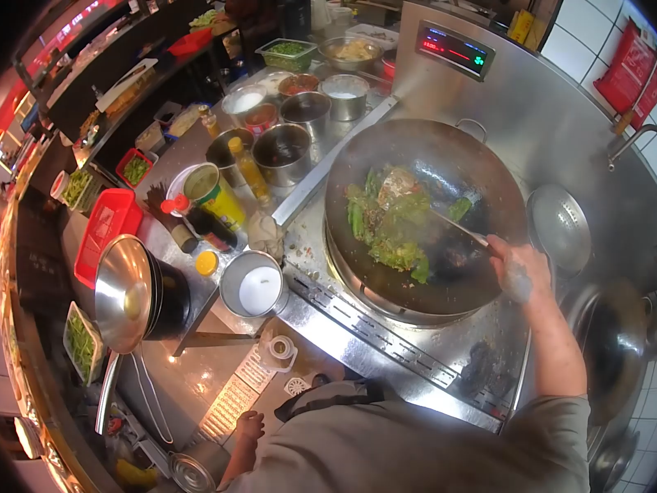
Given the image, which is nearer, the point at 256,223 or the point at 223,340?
the point at 256,223

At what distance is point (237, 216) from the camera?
66.9cm

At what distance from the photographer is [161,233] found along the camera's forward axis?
0.719 metres

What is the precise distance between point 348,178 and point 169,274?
54.1cm

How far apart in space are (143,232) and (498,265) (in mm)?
1030

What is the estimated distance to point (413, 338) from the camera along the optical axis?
0.582 m

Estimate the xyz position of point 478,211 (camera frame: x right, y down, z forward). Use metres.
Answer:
(0.417, -0.102, 0.621)

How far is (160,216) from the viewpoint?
0.674m

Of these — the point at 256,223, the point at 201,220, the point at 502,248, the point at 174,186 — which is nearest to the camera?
the point at 502,248

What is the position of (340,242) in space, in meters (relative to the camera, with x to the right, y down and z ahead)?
(0.026, -0.009, 0.533)

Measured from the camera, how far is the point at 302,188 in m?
0.696

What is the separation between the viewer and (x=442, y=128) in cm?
59.4

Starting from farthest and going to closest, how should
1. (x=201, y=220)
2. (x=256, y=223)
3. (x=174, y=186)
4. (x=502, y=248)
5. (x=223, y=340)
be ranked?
(x=223, y=340) > (x=174, y=186) > (x=256, y=223) > (x=201, y=220) > (x=502, y=248)

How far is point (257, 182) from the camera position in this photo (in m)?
0.635

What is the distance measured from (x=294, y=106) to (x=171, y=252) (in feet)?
1.900

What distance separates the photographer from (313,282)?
2.129ft

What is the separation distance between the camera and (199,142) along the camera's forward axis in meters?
0.819

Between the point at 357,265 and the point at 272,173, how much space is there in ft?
1.169

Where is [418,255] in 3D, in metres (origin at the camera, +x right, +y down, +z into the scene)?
(0.228, 0.021, 0.616)

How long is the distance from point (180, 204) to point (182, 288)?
286mm

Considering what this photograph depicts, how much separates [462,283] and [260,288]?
48.5 cm

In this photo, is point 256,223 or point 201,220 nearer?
point 201,220
